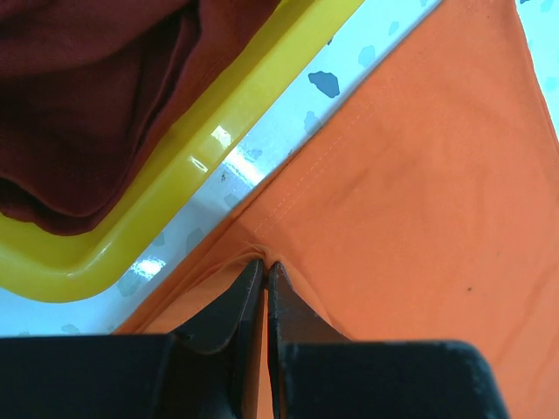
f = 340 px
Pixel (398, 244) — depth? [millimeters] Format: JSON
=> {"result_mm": 226}
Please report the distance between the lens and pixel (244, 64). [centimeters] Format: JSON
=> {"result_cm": 11.5}
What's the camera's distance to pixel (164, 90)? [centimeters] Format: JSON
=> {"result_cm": 11.4}
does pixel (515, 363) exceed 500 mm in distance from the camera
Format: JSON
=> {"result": false}
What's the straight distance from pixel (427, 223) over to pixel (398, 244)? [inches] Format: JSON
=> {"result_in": 1.0}
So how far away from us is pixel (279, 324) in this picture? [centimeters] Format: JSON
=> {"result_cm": 8.2}
